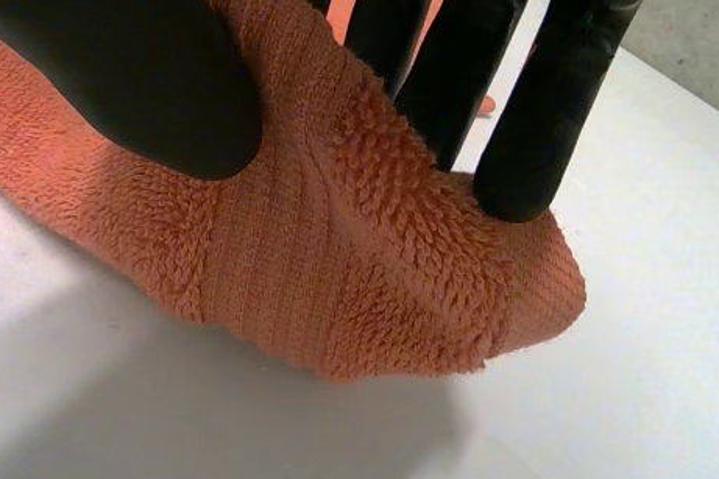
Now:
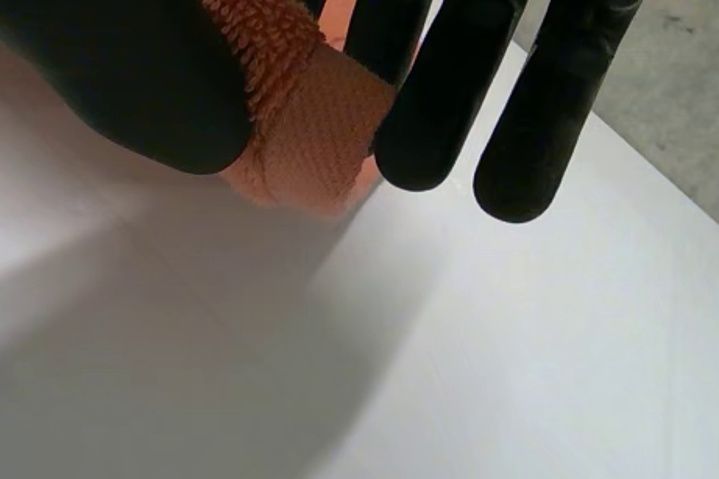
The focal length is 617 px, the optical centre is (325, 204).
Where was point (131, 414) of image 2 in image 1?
[330, 449]
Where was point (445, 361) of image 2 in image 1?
[610, 368]
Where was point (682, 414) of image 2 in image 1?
out of view
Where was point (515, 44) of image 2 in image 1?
hidden
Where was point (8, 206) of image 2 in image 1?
hidden
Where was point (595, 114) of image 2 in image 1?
[692, 94]
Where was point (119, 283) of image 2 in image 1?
hidden
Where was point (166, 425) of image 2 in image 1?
[363, 458]
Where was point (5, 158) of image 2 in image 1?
hidden
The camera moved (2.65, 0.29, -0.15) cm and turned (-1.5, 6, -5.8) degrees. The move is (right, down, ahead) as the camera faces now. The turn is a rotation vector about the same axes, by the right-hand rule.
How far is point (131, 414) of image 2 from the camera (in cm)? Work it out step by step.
In image 1: (330, 449)
Lens distortion: small
Without the rotation = (330, 449) rotated by (1.5, -6, 5.8) degrees = (242, 428)
Disparity in x = 242 - 131 = 111 px
Pixels from centre = 242 - 325 = -83 px
Depth = (focal length * move right - pixels from centre * move ahead) / disparity = (617 * 2.65 - (-83) * (-0.15)) / 111 = (1635.05 - 12.45) / 111 = 1622.6 / 111 = 14.6 cm
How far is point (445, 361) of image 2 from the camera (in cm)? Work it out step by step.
In image 1: (610, 368)
Lens distortion: small
Without the rotation = (610, 368) rotated by (1.5, -6, 5.8) degrees = (517, 368)
Disparity in x = 517 - 445 = 72 px
Pixels from centre = 517 - 325 = 192 px
Depth = (focal length * move right - pixels from centre * move ahead) / disparity = (617 * 2.65 - 192 * (-0.15)) / 72 = (1635.05 - (-28.8)) / 72 = 1663.85 / 72 = 23.1 cm
